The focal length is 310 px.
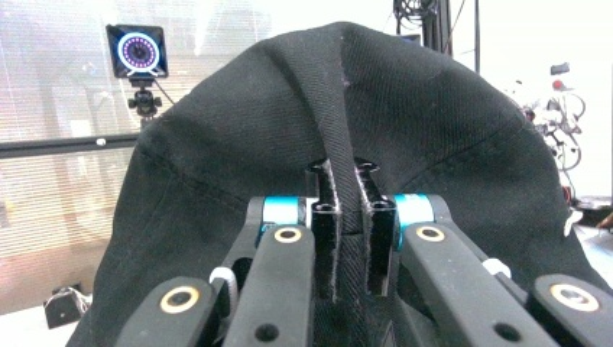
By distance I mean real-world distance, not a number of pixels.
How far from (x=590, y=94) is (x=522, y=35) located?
0.833 metres

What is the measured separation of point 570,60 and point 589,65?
0.160 m

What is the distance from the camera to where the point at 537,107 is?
2.713 meters

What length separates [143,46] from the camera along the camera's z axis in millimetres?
781

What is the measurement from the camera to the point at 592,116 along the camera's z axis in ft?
8.673

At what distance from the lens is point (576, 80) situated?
273.4 centimetres

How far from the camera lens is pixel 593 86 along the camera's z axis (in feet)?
8.604

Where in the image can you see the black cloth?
(405, 123)

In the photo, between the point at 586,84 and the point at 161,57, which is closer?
the point at 161,57

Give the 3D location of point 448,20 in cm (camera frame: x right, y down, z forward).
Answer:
(56.8, -60.8, 123.7)

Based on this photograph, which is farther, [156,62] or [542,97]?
[542,97]

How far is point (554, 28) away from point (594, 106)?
806 millimetres

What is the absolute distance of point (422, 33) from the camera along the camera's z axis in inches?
50.14

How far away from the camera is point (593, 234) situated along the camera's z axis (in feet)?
7.324

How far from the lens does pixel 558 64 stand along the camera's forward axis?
2.836m

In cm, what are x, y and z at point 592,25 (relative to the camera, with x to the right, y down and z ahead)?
(240.1, -124.8, 262.4)

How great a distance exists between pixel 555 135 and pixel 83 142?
3206 millimetres
